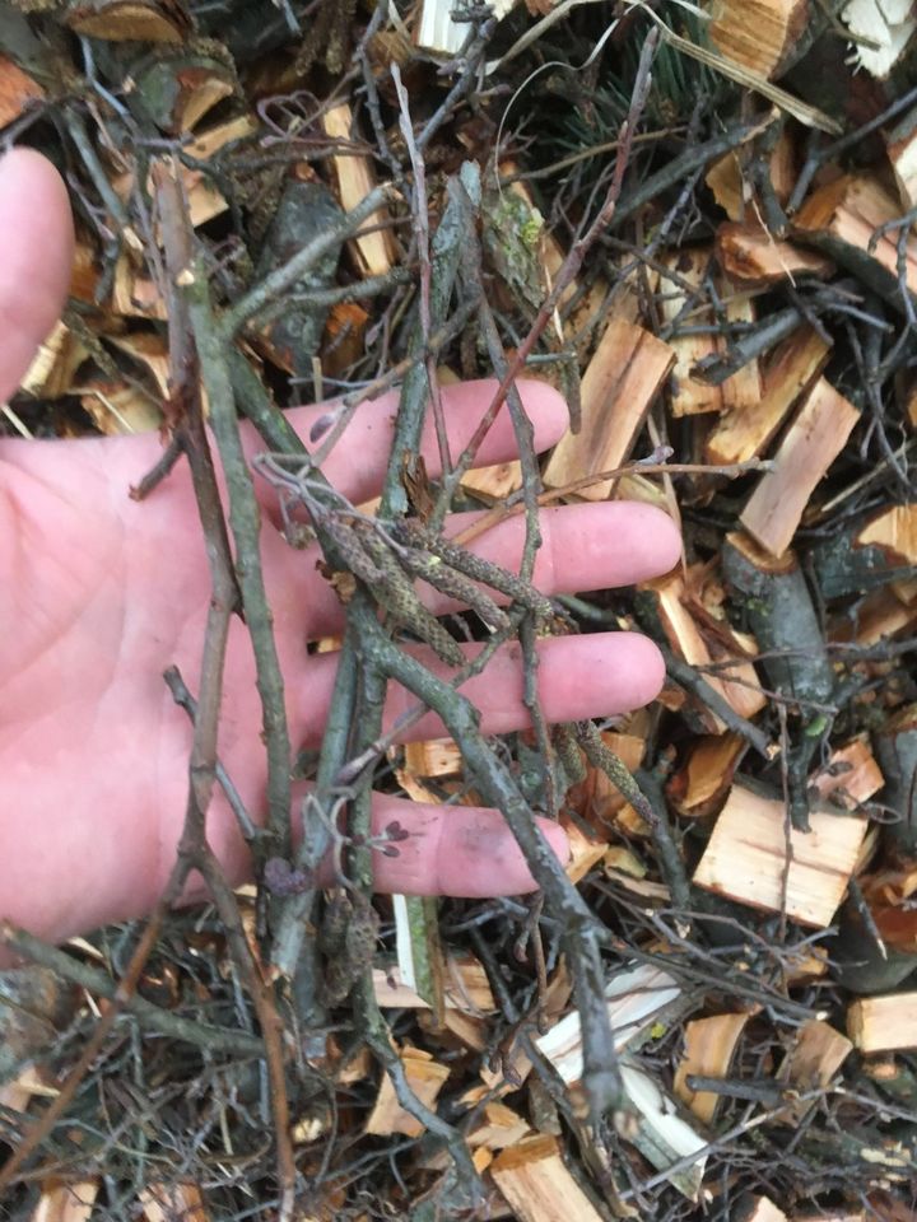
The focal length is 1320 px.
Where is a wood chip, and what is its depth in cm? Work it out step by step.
Pixel: (610, 407)
Edge pixels: (577, 494), (646, 331)
Apparent span = sqrt((646 - 577)**2 + (494 - 331)**2) = 177 px
True span ~ 4.1 cm
Distance = focal length * true span / apparent span = 1320 * 4.1 / 177 = 30.6 cm
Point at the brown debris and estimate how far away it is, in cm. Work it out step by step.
Pixel: (799, 466)
Edge pixels: (759, 542), (837, 392)
Apparent span = sqrt((837 - 759)**2 + (542 - 392)**2) = 169 px
True span ~ 4.1 cm
Distance = focal length * true span / apparent span = 1320 * 4.1 / 169 = 32.0 cm
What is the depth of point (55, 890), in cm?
26.2
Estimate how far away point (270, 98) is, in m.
0.292
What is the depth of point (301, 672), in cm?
28.5
